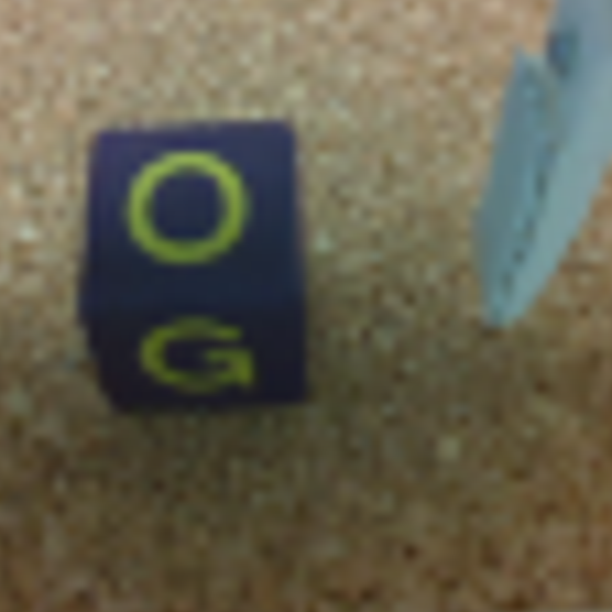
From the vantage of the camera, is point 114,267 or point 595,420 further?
point 595,420

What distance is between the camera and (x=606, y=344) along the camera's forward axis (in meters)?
0.20

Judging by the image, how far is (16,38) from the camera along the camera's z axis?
243mm

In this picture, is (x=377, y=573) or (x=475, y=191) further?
(x=475, y=191)

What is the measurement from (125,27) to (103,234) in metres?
0.09

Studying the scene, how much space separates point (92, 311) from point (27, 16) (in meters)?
0.10

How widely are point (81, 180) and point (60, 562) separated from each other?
0.08 meters

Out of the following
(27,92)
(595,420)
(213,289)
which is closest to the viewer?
(213,289)

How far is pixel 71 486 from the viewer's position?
192 mm

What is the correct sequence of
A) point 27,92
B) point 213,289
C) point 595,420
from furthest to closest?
point 27,92 → point 595,420 → point 213,289

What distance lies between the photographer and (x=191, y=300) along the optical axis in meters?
0.17

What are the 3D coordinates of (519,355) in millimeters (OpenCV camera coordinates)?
(37, 9, 204)

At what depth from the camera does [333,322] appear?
0.682ft

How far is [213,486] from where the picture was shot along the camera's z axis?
0.19 meters

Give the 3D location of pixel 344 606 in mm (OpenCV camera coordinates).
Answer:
(6, 47, 182)

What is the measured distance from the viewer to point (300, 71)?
9.36 inches

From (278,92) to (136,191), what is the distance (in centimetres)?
6.6

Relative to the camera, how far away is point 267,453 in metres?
0.20

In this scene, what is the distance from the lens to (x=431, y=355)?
204mm

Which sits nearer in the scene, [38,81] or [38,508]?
[38,508]

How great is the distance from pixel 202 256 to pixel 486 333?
6.0 centimetres

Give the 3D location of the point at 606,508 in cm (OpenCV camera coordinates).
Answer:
(4.8, 3.2, 19.0)

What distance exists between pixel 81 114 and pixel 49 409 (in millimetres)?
66
